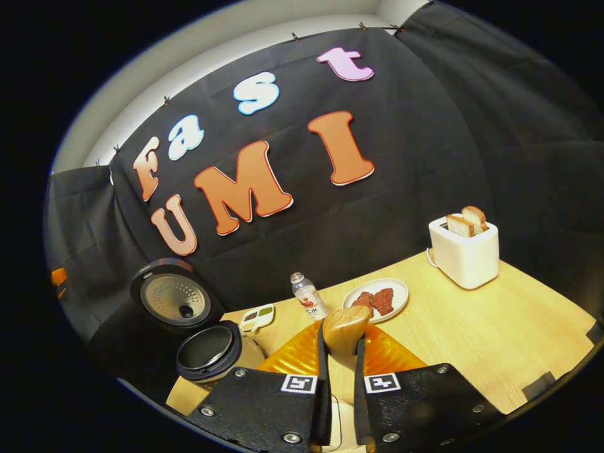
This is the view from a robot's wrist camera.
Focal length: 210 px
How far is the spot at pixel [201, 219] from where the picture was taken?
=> Depth: 76.7 centimeters.
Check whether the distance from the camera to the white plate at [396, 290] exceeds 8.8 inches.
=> Yes
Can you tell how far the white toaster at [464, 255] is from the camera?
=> About 33.3 centimeters.
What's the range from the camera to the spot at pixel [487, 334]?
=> Depth: 20.1 centimeters.
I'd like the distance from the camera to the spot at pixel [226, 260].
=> Somewhere near 80.3 centimeters.
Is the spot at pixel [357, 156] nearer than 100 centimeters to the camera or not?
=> Yes
